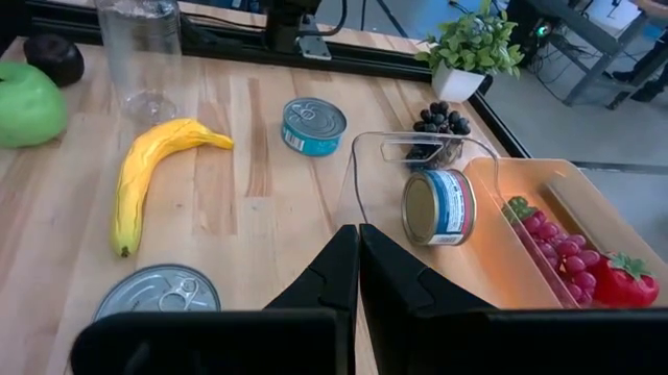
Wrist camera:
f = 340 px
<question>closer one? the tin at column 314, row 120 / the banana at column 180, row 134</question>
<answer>The banana.</answer>
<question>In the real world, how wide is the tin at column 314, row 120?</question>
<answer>8.3 centimeters.</answer>
